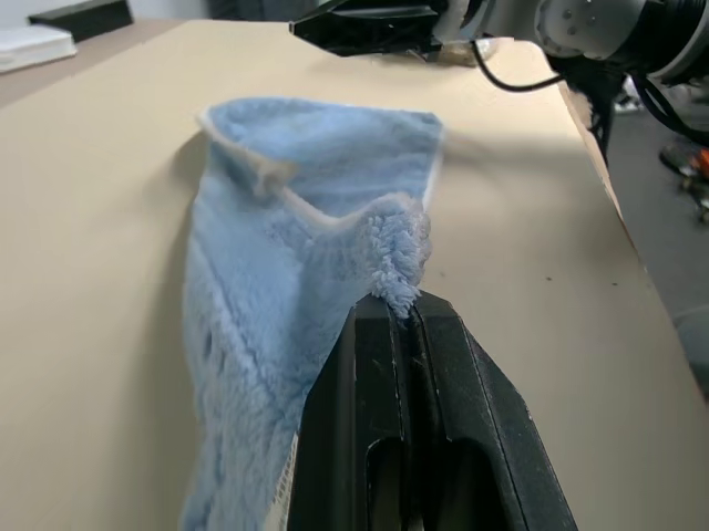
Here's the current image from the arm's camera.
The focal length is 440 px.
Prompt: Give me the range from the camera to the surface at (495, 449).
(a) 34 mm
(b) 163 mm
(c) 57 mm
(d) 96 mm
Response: c

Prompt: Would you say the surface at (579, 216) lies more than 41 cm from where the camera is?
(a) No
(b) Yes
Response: a

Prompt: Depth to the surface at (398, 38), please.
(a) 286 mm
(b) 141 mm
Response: a

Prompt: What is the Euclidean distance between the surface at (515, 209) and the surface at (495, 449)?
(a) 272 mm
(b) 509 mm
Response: a

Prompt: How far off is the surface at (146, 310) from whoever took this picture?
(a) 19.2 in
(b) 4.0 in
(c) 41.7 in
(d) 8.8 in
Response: d

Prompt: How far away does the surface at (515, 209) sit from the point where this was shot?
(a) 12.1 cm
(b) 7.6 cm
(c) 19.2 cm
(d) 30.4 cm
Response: d

